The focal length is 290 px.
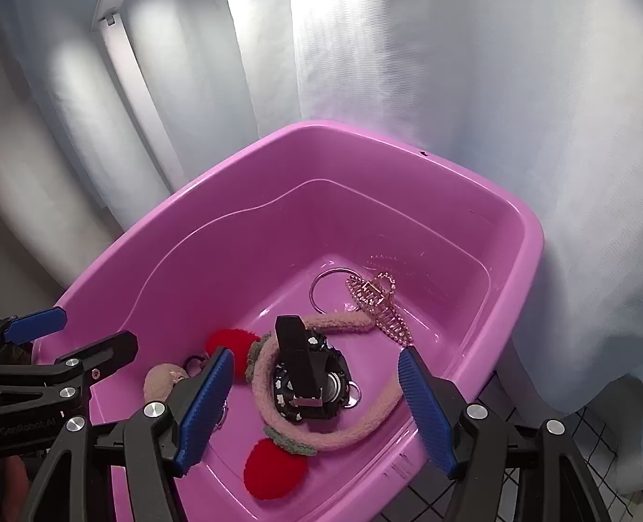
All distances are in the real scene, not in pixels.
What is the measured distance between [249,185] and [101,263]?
155mm

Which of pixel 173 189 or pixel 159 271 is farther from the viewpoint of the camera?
pixel 173 189

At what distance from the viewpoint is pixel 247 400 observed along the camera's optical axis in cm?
28.7

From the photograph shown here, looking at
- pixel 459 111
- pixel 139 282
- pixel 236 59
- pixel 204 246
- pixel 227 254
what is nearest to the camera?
pixel 459 111

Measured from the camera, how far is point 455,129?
8.50 inches

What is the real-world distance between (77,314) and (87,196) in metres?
0.28

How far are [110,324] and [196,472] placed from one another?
0.18 meters

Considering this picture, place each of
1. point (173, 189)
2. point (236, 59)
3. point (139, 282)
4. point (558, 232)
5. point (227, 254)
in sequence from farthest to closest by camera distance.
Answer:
point (173, 189), point (236, 59), point (227, 254), point (139, 282), point (558, 232)

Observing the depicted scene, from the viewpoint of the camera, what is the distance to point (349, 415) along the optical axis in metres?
0.27

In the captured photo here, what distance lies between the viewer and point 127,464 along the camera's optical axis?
1.78 inches

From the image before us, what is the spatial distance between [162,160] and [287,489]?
44.0 centimetres

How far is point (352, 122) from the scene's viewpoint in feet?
0.82

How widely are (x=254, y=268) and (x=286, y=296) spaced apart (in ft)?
0.21

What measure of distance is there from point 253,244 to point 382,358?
18.7 centimetres

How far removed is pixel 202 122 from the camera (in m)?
0.37

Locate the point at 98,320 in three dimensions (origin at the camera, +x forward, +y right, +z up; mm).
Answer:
(202, -201, -49)

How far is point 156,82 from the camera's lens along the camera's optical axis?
0.28 metres

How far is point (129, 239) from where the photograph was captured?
204 mm

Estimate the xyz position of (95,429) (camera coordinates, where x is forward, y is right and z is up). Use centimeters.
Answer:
(5.7, -6.9, -4.9)

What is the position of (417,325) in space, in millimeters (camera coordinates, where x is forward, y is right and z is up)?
(317, 111, -73)

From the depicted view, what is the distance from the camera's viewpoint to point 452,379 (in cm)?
10.9

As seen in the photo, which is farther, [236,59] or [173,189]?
[173,189]

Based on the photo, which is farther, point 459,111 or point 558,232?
point 459,111
